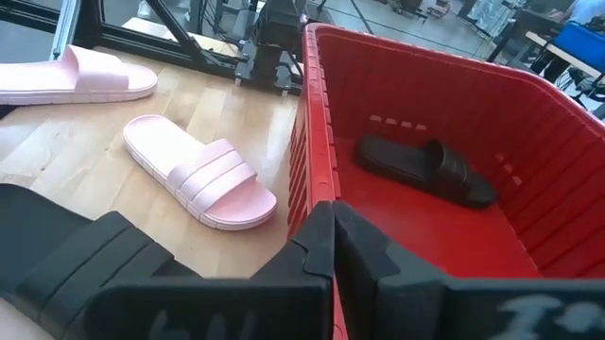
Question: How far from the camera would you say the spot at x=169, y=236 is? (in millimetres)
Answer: 371 millimetres

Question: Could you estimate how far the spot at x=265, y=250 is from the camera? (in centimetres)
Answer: 39.5 centimetres

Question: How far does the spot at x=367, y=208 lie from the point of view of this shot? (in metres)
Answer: 0.495 metres

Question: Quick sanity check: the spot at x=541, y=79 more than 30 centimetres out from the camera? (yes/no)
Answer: yes

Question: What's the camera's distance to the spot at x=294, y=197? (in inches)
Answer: 15.8 inches

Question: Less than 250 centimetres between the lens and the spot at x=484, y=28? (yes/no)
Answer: no

